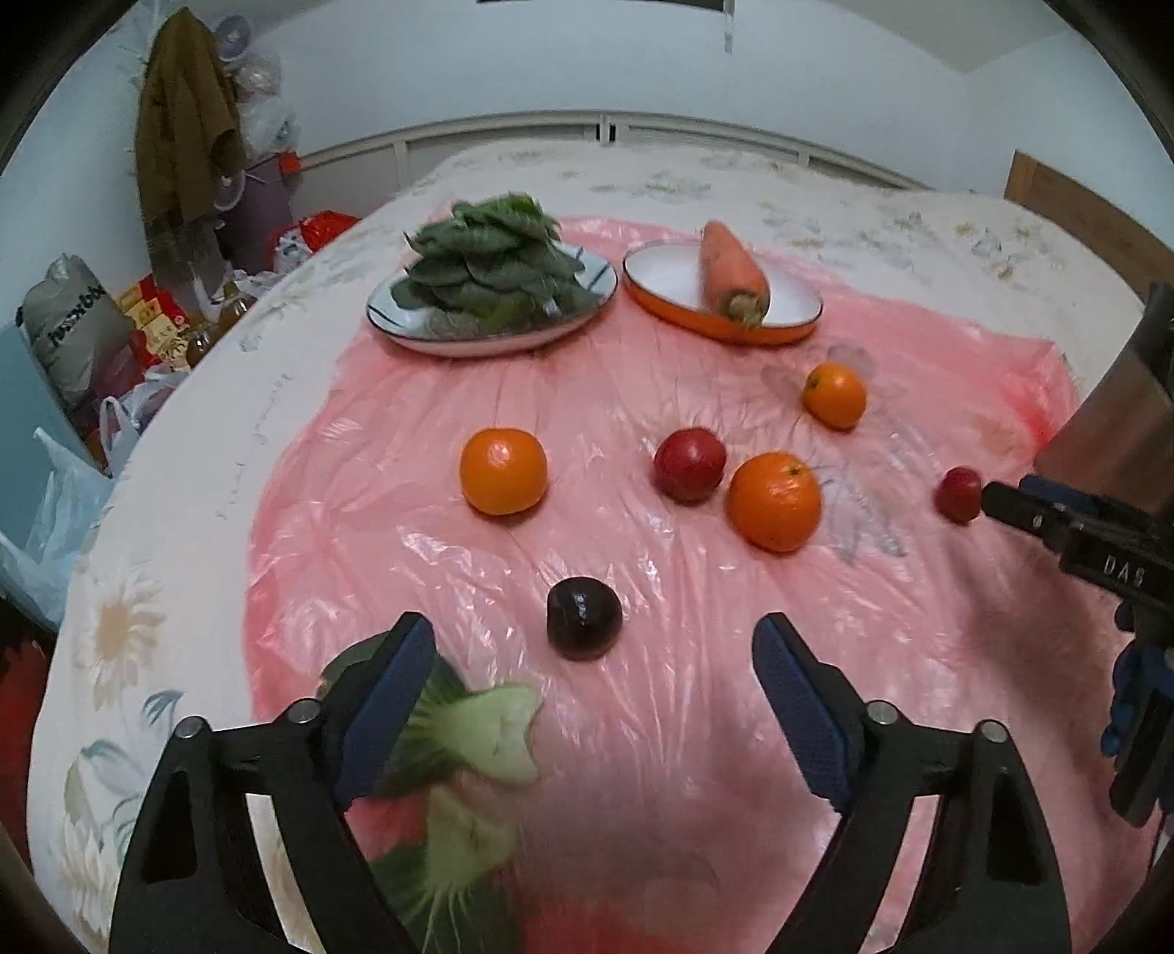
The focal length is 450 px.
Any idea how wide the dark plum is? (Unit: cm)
2.7 centimetres.

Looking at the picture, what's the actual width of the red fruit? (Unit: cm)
3.1 centimetres.

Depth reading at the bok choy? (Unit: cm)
12.7 centimetres.

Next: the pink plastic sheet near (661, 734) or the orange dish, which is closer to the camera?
The pink plastic sheet.

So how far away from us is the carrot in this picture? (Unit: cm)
27.7 centimetres.

